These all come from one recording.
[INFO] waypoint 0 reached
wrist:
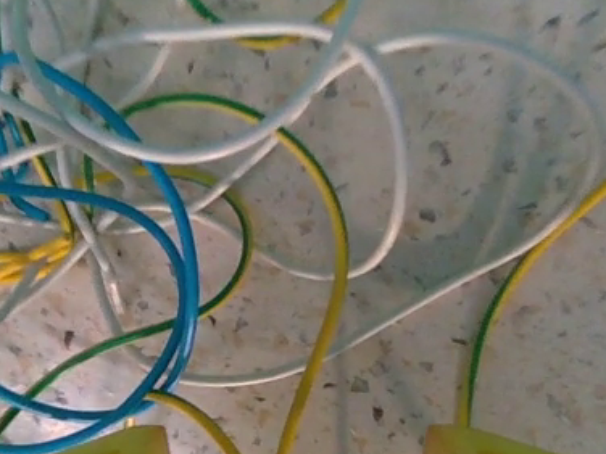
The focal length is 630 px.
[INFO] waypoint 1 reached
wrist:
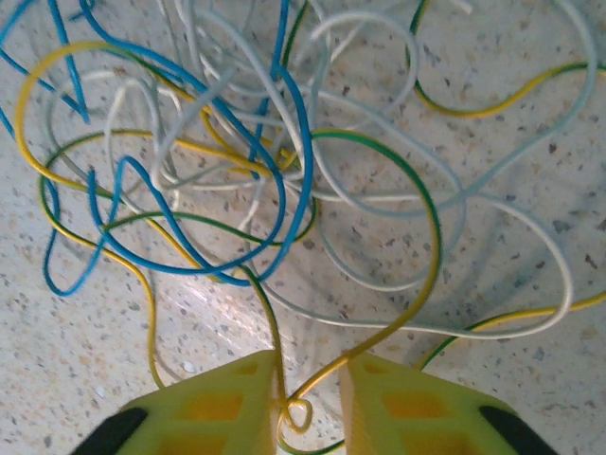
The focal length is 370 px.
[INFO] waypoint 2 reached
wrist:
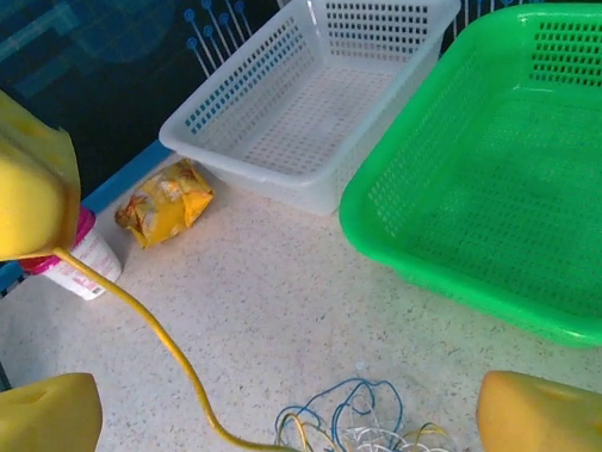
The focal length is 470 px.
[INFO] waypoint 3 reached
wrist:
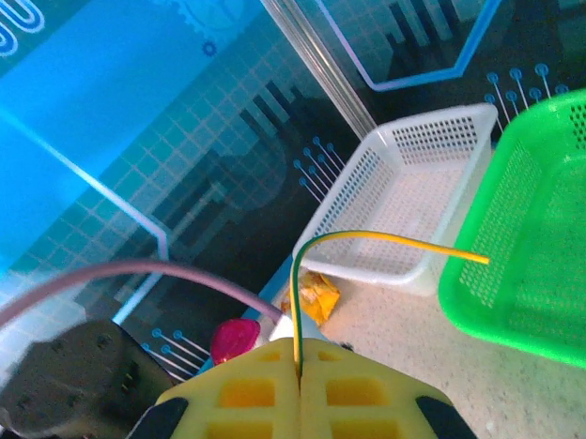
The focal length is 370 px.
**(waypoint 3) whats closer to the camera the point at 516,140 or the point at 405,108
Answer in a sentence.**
Between the point at 516,140 and the point at 405,108, the one closer to the camera is the point at 516,140.

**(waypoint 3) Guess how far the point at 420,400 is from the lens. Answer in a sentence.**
Along the camera's viewing axis, the point at 420,400 is 6.2 cm out.

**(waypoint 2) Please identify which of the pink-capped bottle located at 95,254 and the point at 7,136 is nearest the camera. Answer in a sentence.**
Between the pink-capped bottle located at 95,254 and the point at 7,136, the one closer to the camera is the point at 7,136.

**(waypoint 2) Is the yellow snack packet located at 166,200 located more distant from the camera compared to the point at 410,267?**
Yes

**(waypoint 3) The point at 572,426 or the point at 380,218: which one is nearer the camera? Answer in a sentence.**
In the depth comparison of the point at 572,426 and the point at 380,218, the closer one is the point at 572,426.

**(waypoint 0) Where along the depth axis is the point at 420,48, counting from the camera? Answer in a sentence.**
The camera depth at the point at 420,48 is 10.6 cm.

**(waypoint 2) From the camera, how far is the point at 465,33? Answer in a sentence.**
Seen from the camera, the point at 465,33 lies at a depth of 53.3 cm.

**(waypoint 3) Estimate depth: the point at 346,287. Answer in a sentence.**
The point at 346,287 lies at roughly 66.3 cm from the camera.

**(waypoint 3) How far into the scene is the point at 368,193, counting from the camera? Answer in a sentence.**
Measured from the camera, the point at 368,193 is 73.7 cm away.

